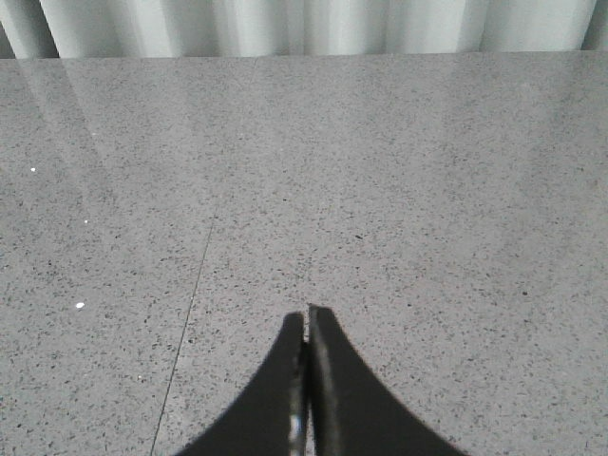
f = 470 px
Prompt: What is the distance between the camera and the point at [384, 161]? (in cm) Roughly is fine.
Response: 46 centimetres

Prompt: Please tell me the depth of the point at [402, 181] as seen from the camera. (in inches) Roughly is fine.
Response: 17 inches

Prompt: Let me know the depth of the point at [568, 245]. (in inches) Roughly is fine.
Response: 14 inches

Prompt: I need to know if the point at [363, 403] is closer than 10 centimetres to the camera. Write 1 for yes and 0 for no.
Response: 1

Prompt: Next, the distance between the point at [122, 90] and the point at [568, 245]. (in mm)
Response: 509 millimetres

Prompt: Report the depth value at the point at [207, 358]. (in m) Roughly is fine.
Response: 0.30 metres

